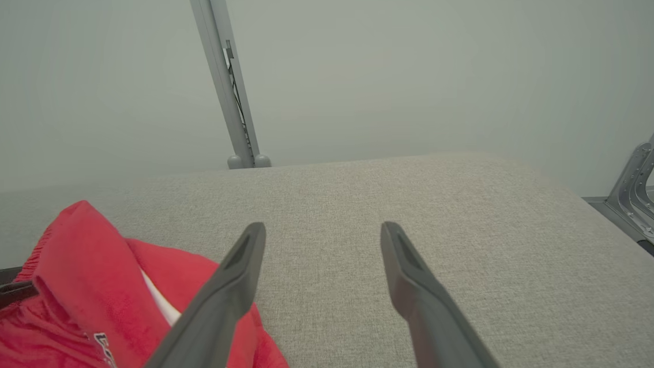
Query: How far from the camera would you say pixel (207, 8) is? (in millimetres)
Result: It's about 576 mm away.
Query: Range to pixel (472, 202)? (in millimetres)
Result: It's roughly 311 mm from the lens.
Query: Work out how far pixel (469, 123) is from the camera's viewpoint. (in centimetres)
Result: It's roughly 69.2 cm from the lens.
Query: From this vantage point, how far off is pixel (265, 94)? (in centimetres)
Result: 65.8 cm from the camera.
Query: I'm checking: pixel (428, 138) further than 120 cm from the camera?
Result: No
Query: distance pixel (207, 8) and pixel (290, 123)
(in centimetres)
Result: About 28.0 cm.
